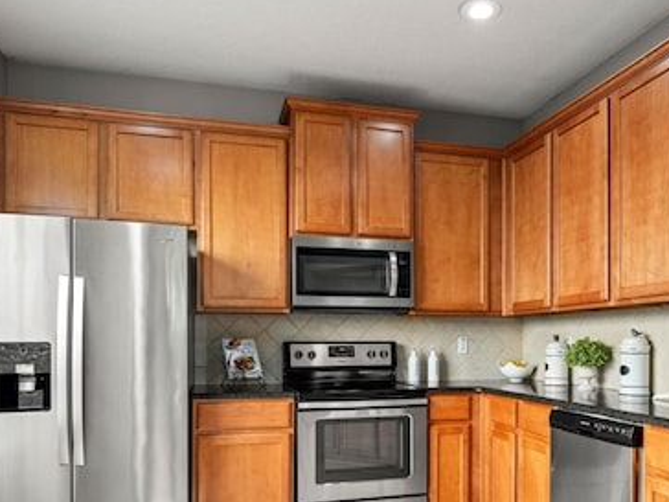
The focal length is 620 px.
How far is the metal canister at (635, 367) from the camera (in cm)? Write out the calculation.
Edges: (635, 328), (635, 398)
Physical size ≈ 34.6 cm
Size in pixels = 398 − 328 = 70 px
Depth = focal length × physical size / size in pixels = 620 × 34.6 / 70 = 306.5 cm
